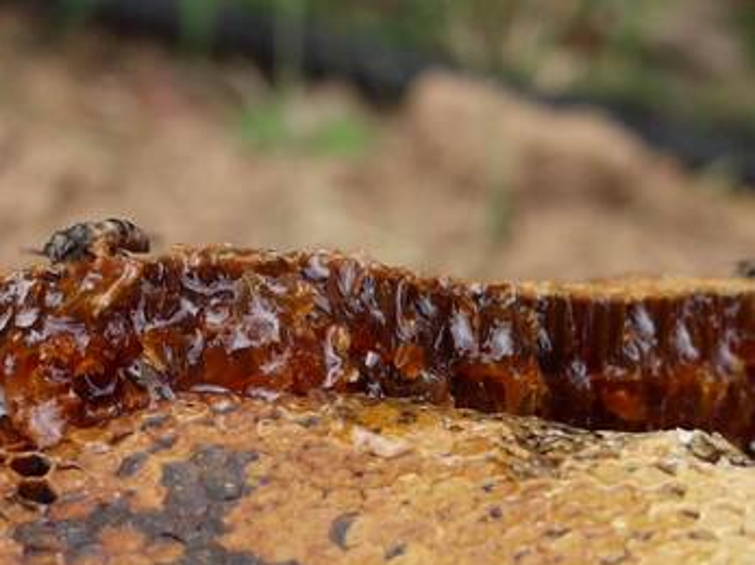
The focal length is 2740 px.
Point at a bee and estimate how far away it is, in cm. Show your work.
Location: (96, 240)
Opposite edges: (42, 248), (146, 235)
Span in pixels = sqrt((146 - 42)^2 + (248 - 235)^2) = 105 px
Real span ≈ 1.3 cm
Distance = focal length * real span / span in pixels = 2740 * 1.3 / 105 = 33.9 cm
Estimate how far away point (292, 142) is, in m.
0.935
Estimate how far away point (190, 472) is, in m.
0.318
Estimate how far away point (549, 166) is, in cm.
93.8
